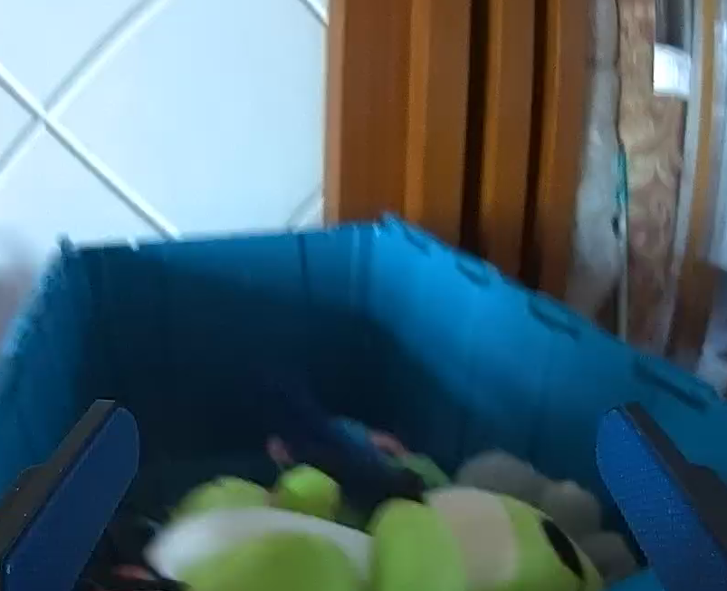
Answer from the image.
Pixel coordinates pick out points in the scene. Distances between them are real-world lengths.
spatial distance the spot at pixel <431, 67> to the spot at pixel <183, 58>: 37.7 centimeters.
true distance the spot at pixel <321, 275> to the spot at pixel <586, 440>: 40.1 centimeters.
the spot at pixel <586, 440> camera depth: 37.1 centimeters.
